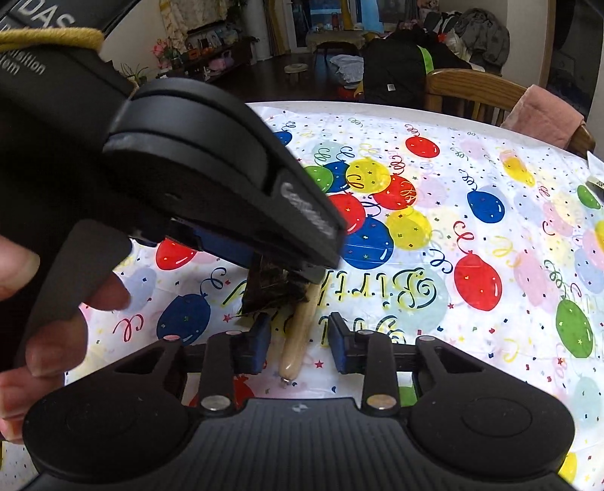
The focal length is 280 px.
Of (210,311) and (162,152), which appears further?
(210,311)

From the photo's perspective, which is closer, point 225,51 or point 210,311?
point 210,311

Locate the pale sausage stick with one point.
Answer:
(298, 336)

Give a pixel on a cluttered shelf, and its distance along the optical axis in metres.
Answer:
(211, 50), 2.780 metres

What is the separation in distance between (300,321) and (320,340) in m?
0.016

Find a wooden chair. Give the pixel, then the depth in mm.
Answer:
(470, 90), 475 mm

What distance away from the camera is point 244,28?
3.244 meters

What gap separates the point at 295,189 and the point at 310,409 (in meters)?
0.054

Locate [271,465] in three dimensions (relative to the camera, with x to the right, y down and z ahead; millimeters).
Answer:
(-5, 37, 39)

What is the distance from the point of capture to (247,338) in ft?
0.316

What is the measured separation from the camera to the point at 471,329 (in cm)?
14.8

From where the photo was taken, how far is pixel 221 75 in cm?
297.4

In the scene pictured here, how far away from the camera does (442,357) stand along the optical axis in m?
0.078

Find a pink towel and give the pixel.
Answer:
[543, 113]

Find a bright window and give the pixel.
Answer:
(324, 16)

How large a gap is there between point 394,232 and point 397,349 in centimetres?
13.3

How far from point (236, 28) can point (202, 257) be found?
4443mm

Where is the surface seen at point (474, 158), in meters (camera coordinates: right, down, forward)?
(0.199, -0.106, 0.262)

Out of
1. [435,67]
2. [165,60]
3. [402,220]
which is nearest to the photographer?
[402,220]

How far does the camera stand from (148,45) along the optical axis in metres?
2.069

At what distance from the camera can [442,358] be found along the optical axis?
0.078m

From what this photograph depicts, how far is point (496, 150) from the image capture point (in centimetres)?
27.1
